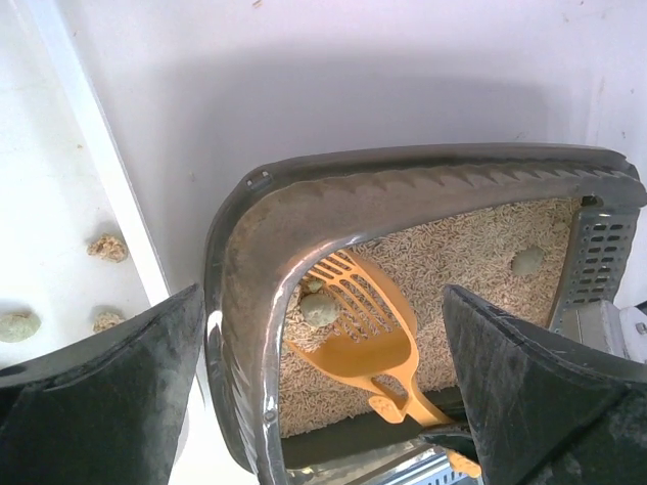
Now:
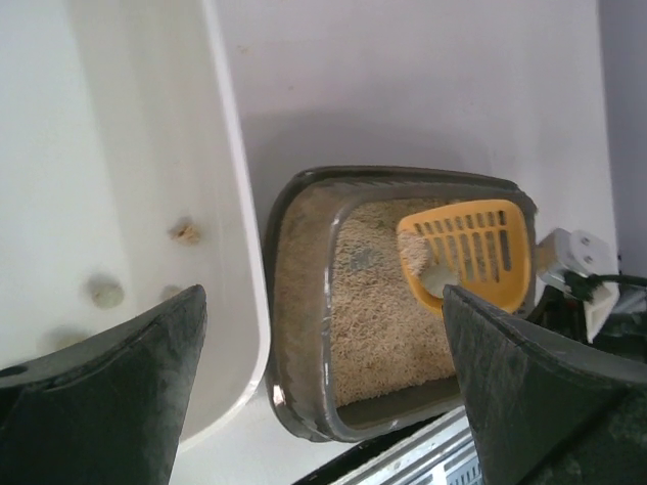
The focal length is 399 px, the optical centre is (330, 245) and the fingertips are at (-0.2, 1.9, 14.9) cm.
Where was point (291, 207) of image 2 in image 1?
[236, 231]
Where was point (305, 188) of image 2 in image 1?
[256, 202]
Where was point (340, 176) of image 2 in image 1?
[320, 175]
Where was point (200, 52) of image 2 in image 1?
out of view
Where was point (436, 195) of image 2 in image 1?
[472, 208]
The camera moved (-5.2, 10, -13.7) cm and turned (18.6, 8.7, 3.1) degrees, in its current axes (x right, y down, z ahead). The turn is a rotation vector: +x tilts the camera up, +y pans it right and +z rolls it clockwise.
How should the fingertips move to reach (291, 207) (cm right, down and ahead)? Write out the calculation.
Match in image 1: (236, 231)
Lens distortion: small
With the camera's turn undone = (236, 231) rotated by (-18.6, -8.7, -3.1) degrees = (166, 374)
Parallax in y = 374 - 207 = 167 px
Pixels from centre = 374 - 245 = 129 px
Depth = (focal length * move down - pixels from centre * move ahead) / parallax = (399 * 10 - 129 * (-13.7)) / 167 = (3990 - (-1767.3)) / 167 = 5757.3 / 167 = 34.5 cm
Right of the camera = (x - centre x) * depth / focal length = (291 - 330) * 34.5 / 399 = -3.4 cm
Down from the camera = (y - centre y) * depth / focal length = (207 - 245) * 34.5 / 399 = -3.3 cm
From the fingertips = (right, down, depth) - fingertips = (-3.4, -3.3, 34.5) - (-0.2, 1.9, 14.9) = (-3.2, -5.2, 19.6) cm
Between the fingers? no
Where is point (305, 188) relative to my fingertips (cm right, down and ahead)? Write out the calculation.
Match in image 1: (256, 202)
Lens distortion: small
With the camera's turn undone = (256, 202) rotated by (-18.6, -8.7, -3.1) degrees = (190, 340)
Parallax in y = 340 - 188 = 152 px
Pixels from centre = 340 - 245 = 95 px
Depth = (focal length * move down - pixels from centre * move ahead) / parallax = (399 * 10 - 95 * (-13.7)) / 152 = (3990 - (-1301.5)) / 152 = 5291.5 / 152 = 34.8 cm
Right of the camera = (x - centre x) * depth / focal length = (305 - 330) * 34.8 / 399 = -2.2 cm
Down from the camera = (y - centre y) * depth / focal length = (188 - 245) * 34.8 / 399 = -5.0 cm
From the fingertips = (right, down, depth) - fingertips = (-2.2, -5.0, 34.8) - (-0.2, 1.9, 14.9) = (-2.0, -6.9, 19.9) cm
Between the fingers? no
